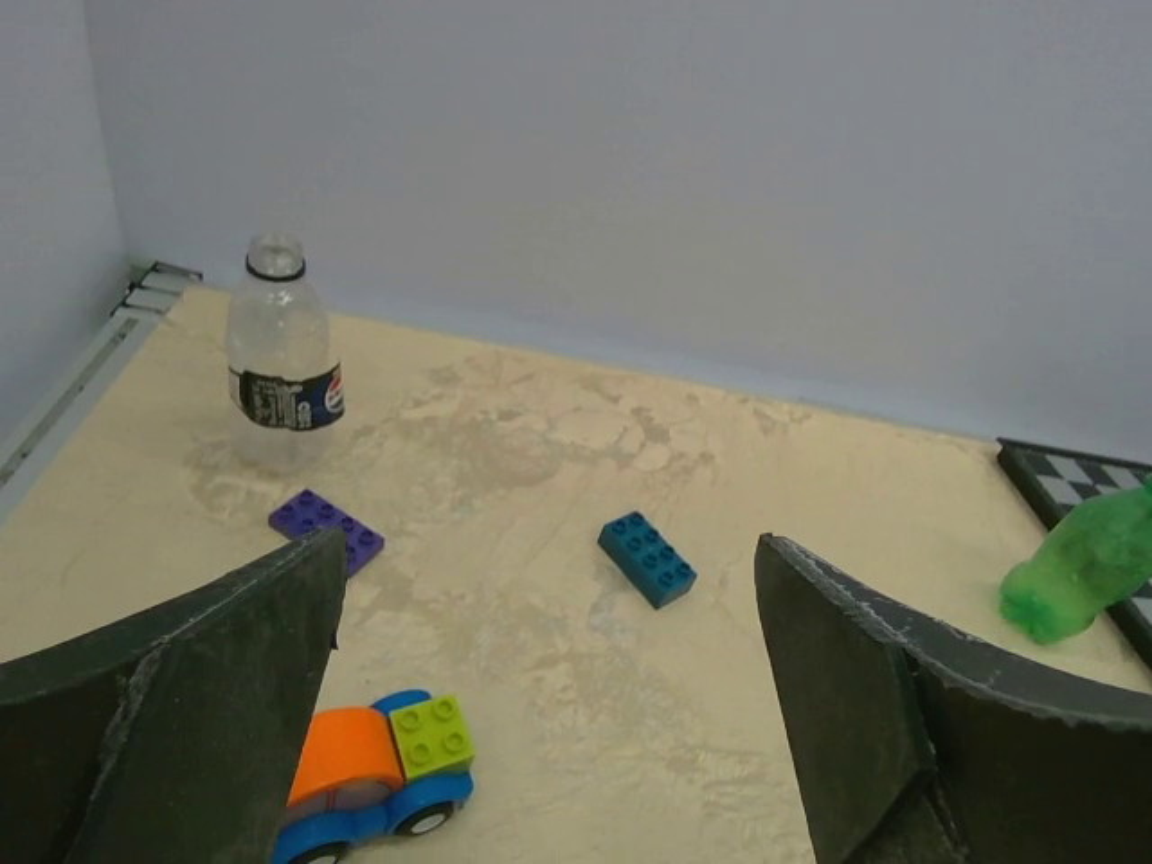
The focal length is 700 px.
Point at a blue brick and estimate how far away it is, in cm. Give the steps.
Position in the image: (634, 544)
Edges: (613, 522), (678, 594)
Size in the image = sqrt((678 - 613)**2 + (594 - 522)**2) = 97 px
Actual size ~ 6.4 cm
Distance = focal length * actual size / size in the image = 700 * 6.4 / 97 = 46.2 cm
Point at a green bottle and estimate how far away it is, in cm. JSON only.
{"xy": [1093, 558], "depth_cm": 47.4}
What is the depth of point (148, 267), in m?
0.603
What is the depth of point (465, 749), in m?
0.317
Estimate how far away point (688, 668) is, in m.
0.426
